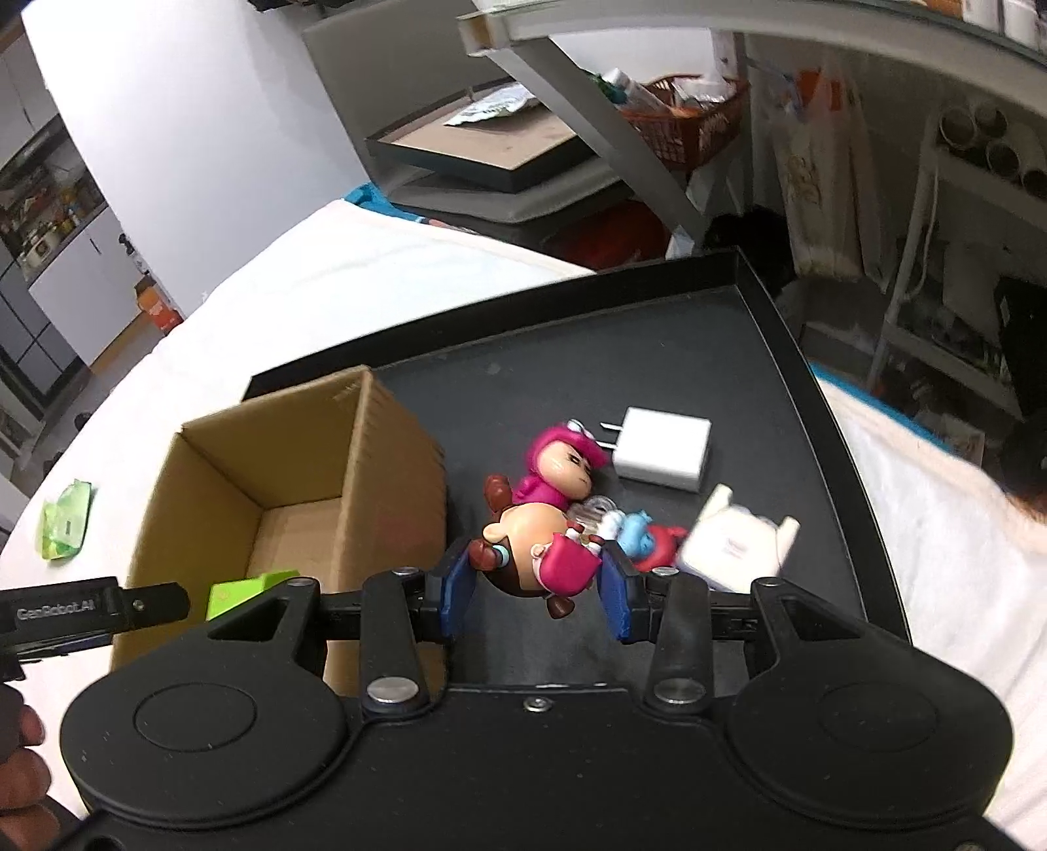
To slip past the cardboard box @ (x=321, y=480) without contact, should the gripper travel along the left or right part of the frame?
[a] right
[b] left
a
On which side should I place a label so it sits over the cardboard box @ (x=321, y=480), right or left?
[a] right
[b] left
b
